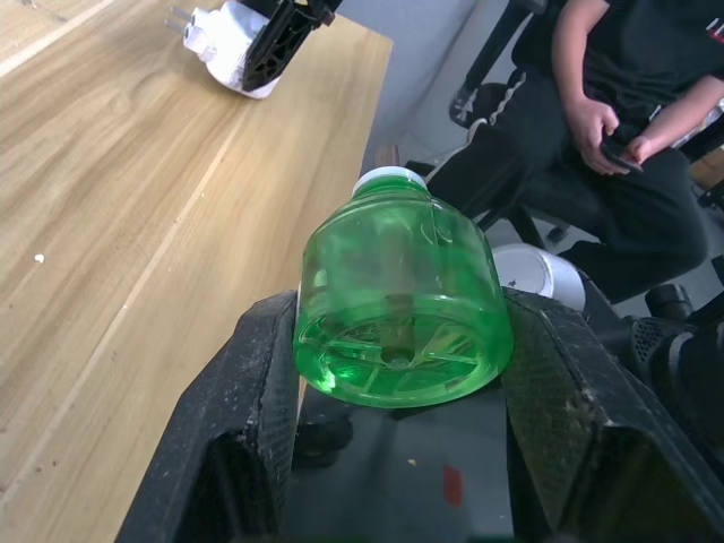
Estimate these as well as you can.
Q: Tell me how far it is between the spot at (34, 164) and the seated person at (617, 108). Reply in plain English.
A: About 1.007 m apart.
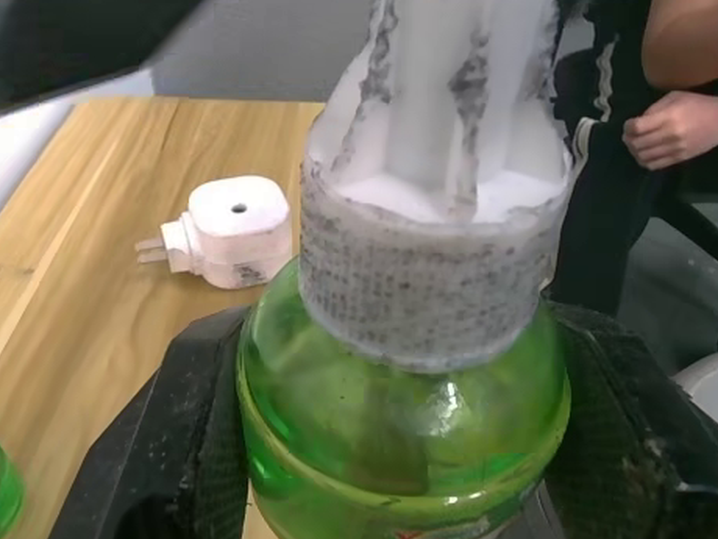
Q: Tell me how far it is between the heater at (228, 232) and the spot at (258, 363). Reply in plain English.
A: About 0.267 m apart.
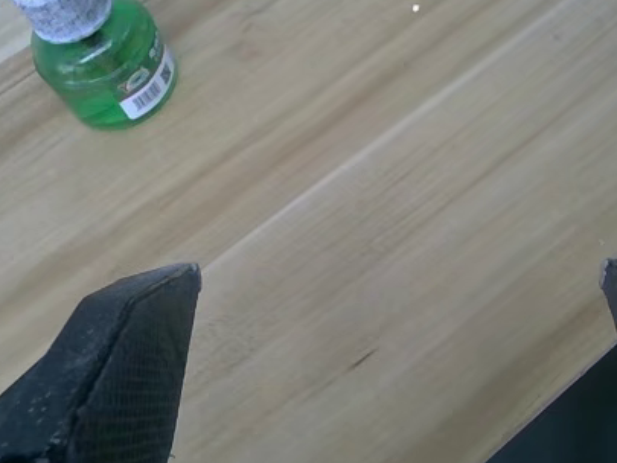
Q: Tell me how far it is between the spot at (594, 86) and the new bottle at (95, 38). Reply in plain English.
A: About 0.180 m apart.
